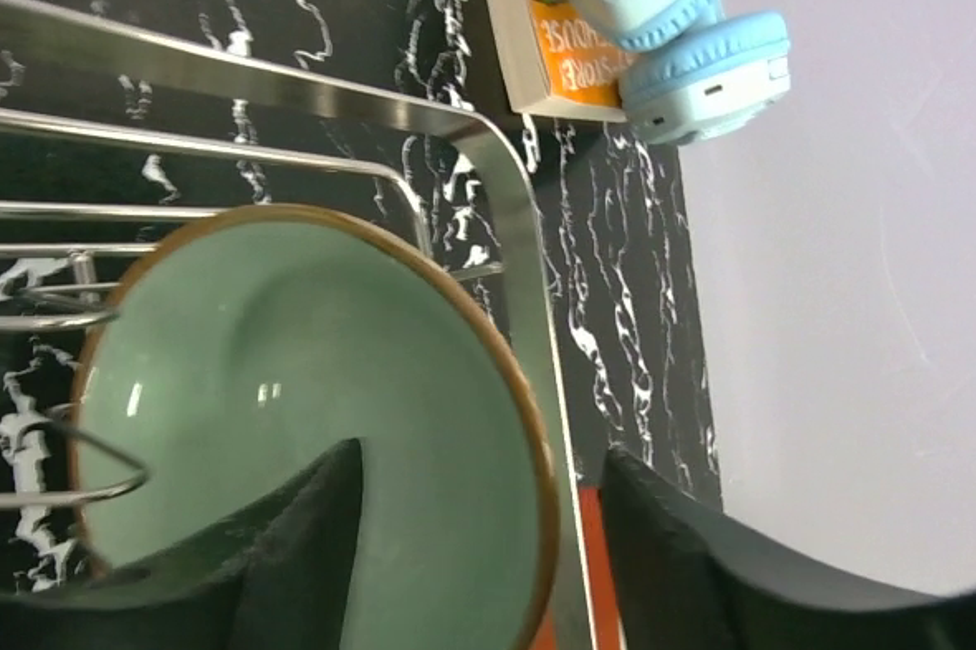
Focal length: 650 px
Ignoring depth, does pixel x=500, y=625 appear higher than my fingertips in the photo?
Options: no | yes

no

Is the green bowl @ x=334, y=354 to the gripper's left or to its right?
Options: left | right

left

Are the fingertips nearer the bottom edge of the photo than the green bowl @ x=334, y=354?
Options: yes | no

yes

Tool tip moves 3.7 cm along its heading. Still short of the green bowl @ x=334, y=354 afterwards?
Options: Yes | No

No

